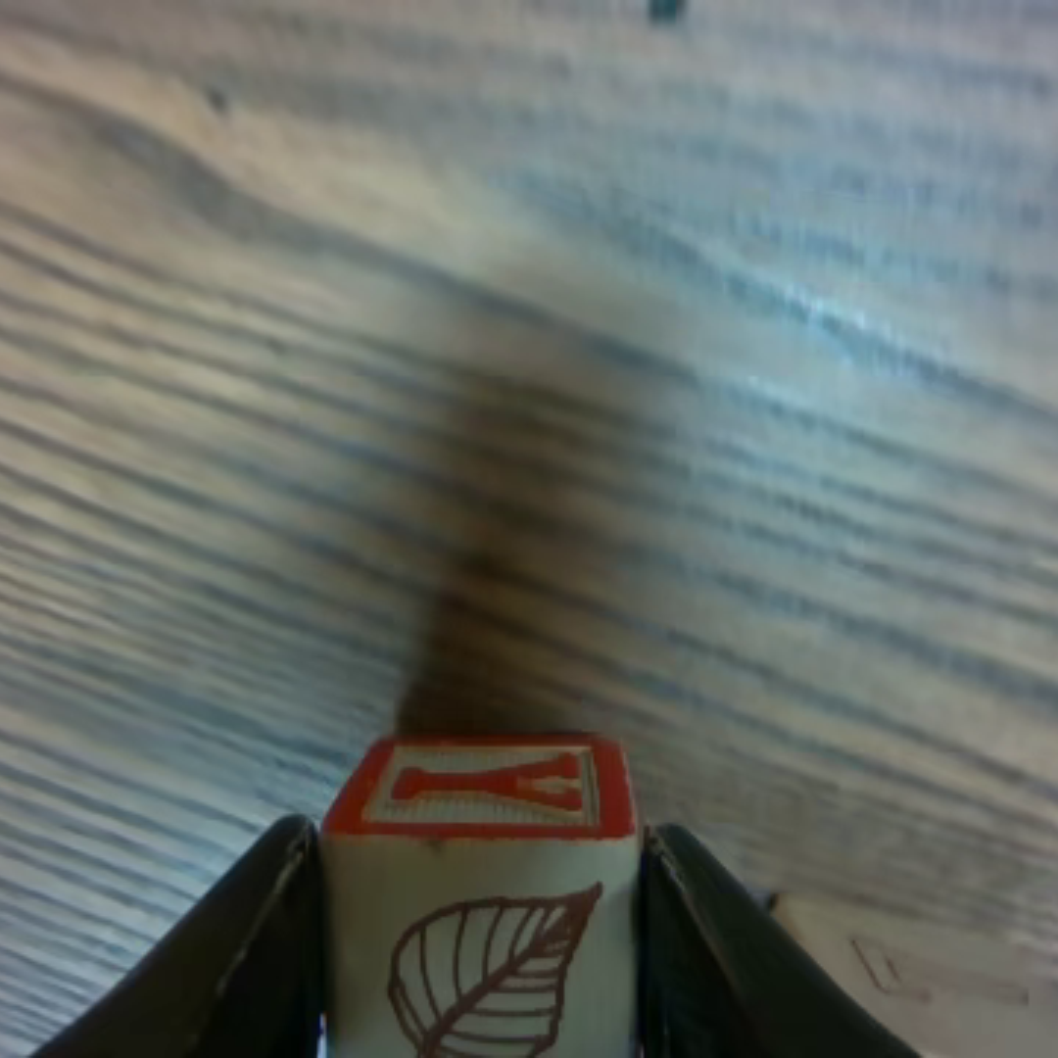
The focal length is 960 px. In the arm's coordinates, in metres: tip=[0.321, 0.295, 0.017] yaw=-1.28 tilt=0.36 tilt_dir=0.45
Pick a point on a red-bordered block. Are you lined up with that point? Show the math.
Red-bordered block: pixel (518, 783)
Where the gripper would land: (477, 874)
Offset right in the picture ≈ 0.004 m
Offset up in the picture ≈ 0.008 m
Picture right, in the arm's axes = (cos(yaw), sin(yaw)) = (cos(-1.28), sin(-1.28)) = (0.287, -0.958)
Picture up, in the arm's axes = (-sin(yaw), cos(yaw)) = (0.958, 0.287)
Move = offset right · picture right + offset up · picture up = 0.004 · (0.287, -0.958) + 0.008 · (0.958, 0.287) = (0.009, -0.002) m
Goal = tip + move = (0.321, 0.295) + (0.009, -0.002) = (0.330, 0.293) m
Length of the move = √(0.009² + (-0.002)²) = 0.009 m
Lined up (within 0.02 m)? 0.009 < 0.02, so yes
